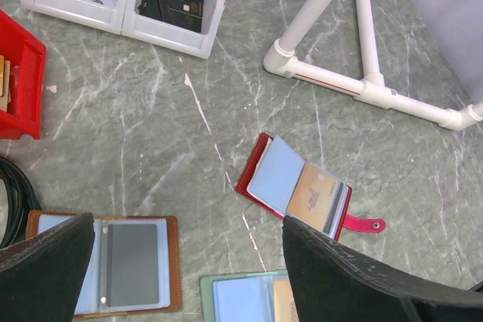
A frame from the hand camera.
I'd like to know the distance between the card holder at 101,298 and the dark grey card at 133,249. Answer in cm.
5.8

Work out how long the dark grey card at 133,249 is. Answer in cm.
8.4

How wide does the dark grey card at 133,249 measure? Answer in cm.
5.3

